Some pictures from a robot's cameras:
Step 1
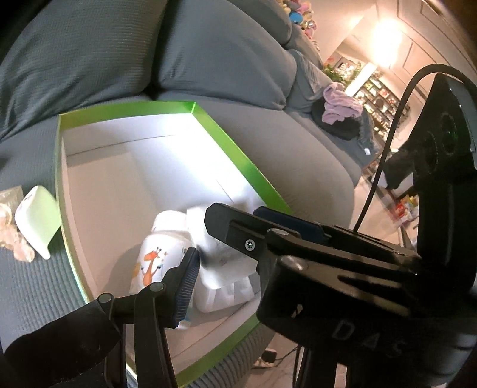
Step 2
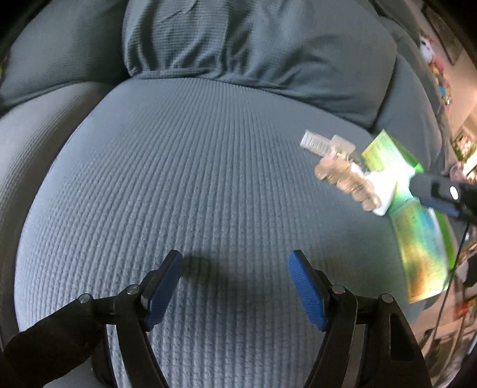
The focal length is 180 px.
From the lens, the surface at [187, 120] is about 0.212 m away.
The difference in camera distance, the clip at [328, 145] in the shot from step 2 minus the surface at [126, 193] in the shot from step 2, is 0.067 m.
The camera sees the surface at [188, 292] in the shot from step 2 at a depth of 0.111 m.
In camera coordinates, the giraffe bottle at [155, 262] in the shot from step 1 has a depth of 0.110 m.
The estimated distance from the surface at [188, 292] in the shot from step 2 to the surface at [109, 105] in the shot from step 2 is 0.294 m.
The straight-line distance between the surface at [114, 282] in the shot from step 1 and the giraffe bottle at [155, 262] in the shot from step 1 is 0.072 m.
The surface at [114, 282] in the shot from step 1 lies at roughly 0.134 m from the camera.
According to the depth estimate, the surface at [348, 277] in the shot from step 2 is 0.144 m from the camera.
